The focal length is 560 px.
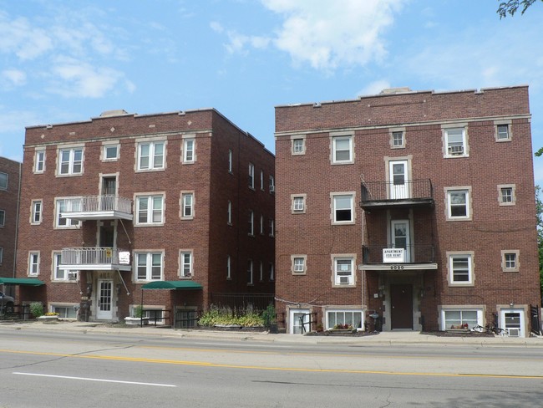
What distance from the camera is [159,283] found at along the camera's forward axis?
28234mm

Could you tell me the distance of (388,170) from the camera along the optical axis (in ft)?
91.4

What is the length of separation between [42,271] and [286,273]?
51.5 feet

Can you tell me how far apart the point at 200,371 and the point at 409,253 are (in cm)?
1655

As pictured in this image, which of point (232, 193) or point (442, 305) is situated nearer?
point (442, 305)

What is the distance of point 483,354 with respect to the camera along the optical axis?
16750 mm

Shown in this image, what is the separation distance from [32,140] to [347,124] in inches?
797

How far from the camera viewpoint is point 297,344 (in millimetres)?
22141

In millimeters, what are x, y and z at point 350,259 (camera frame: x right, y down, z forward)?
(3890, 2737, 27766)

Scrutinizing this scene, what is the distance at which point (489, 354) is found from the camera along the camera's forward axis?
1636cm

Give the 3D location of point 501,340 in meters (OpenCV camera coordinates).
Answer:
(8.92, 5.29, 21.84)

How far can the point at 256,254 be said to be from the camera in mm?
38062

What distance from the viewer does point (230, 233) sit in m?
34.2

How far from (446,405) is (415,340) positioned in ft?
43.6

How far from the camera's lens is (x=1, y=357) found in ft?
48.6

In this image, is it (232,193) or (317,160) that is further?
(232,193)

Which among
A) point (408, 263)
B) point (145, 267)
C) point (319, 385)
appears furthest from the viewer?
point (145, 267)

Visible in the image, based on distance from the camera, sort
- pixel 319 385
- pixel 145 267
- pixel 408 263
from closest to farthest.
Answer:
pixel 319 385 → pixel 408 263 → pixel 145 267

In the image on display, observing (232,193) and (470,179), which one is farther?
(232,193)

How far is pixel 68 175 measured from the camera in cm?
3428

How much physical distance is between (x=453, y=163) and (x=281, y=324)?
37.9 feet

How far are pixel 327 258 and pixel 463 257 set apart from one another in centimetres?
640

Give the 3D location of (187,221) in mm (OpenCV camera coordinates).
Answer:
(-4675, 954, 31375)
